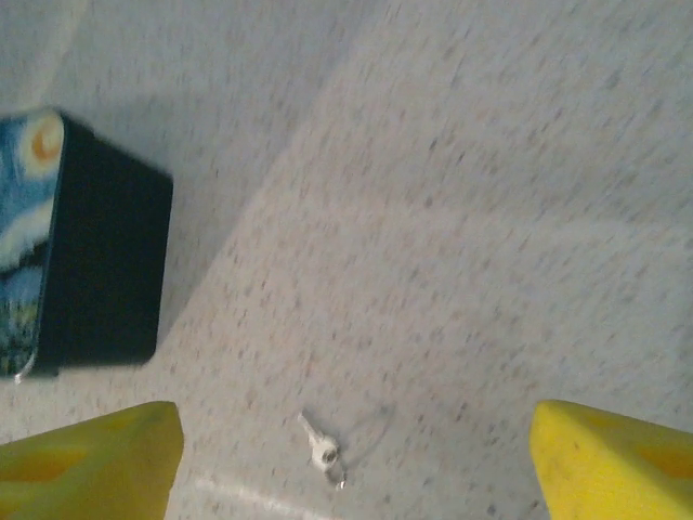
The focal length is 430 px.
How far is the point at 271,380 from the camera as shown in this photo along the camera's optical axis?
8.89 inches

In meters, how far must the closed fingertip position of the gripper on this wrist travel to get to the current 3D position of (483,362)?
0.12

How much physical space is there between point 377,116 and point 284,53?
0.08 m

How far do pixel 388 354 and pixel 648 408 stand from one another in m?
0.11

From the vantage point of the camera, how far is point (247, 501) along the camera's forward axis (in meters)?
0.22

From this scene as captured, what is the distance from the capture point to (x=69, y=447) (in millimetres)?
72

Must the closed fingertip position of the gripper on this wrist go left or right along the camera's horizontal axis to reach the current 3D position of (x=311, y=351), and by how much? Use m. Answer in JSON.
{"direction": "left", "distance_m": 0.021}

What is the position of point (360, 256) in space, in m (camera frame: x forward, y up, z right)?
(0.223, 0.004, 0.006)

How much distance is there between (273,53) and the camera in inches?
10.37

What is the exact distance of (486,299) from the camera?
0.20m

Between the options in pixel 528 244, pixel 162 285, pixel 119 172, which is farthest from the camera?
pixel 162 285

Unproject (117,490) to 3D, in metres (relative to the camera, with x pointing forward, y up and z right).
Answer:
(0.071, -0.038, -0.039)

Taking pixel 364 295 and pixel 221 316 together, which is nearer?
pixel 364 295

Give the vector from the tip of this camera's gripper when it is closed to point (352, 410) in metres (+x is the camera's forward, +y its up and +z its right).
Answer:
(0.117, -0.038, 0.001)

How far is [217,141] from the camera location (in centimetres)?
26.5

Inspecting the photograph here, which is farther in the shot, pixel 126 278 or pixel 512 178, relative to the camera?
pixel 126 278

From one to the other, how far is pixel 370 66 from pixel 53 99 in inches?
9.87

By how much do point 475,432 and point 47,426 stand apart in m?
0.26

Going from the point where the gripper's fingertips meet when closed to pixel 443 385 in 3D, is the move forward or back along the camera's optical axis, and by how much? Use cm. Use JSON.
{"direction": "forward", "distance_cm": 10.6}

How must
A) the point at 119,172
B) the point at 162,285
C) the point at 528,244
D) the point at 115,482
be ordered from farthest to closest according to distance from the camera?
1. the point at 162,285
2. the point at 119,172
3. the point at 528,244
4. the point at 115,482

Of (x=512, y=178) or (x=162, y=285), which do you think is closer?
(x=512, y=178)

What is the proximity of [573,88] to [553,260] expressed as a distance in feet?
0.28

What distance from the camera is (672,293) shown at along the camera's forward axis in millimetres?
178

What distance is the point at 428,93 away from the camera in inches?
8.95

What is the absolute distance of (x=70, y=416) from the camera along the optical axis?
26.2 centimetres

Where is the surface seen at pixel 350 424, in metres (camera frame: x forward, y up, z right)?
(0.209, -0.079, 0.001)

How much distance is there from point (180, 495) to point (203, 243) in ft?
0.47
